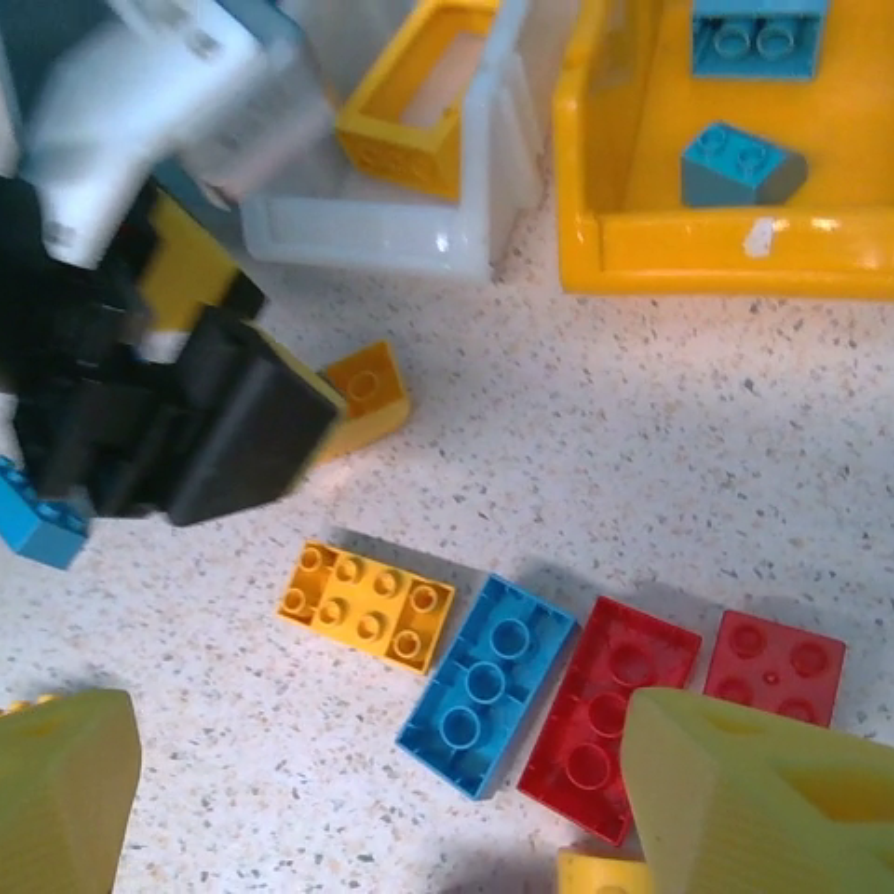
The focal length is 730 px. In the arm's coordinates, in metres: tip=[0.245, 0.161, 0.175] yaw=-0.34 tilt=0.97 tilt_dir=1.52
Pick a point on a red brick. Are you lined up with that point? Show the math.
Red brick: pixel (609, 714)
Going straight down, the gripper lands at: (567, 772)
Error right in the image ≈ 0.014 m
Error up in the image ≈ 0.015 m
Image right, in the arm's axes = (cos(yaw), sin(yaw)) = (cos(-0.34), sin(-0.34)) = (0.943, -0.333)
Image up, in the arm's axes = (-sin(yaw), cos(yaw)) = (0.333, 0.943)
Move = error right · image right + error up · image up = 0.014 · (0.943, -0.333) + 0.015 · (0.333, 0.943) = (0.018, 0.009) m
Goal = tip + move = (0.245, 0.161) + (0.018, 0.009) = (0.263, 0.170) m
Length of the move = √(0.018² + 0.009²) = 0.02012 m
Lined up (within 0.02 m)? 0.02012 ≥ 0.02, so no
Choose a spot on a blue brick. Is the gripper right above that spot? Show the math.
Blue brick: pixel (487, 684)
Going straight down, the gripper lands at: (567, 772)
Error right in the image ≈ -0.023 m
Error up in the image ≈ 0.027 m
Image right, in the arm's axes = (cos(yaw), sin(yaw)) = (cos(-0.34), sin(-0.34)) = (0.943, -0.333)
Image up, in the arm's axes = (-sin(yaw), cos(yaw)) = (0.333, 0.943)
Move = error right · image right + error up · image up = -0.023 · (0.943, -0.333) + 0.027 · (0.333, 0.943) = (-0.013, 0.033) m
Goal = tip + move = (0.245, 0.161) + (-0.013, 0.033) = (0.232, 0.194) m
Length of the move = √((-0.013)² + 0.033²) = 0.035 m
Lined up (within 0.02 m)? 0.035 ≥ 0.02, so no
